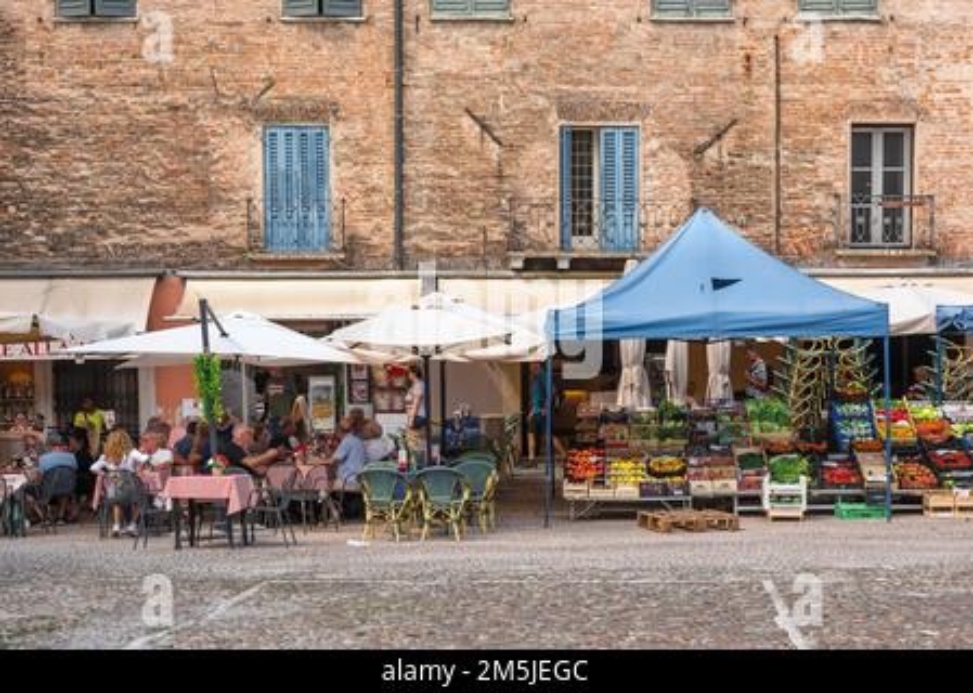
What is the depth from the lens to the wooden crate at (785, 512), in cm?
1720.3
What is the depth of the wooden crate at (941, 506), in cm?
1734.4
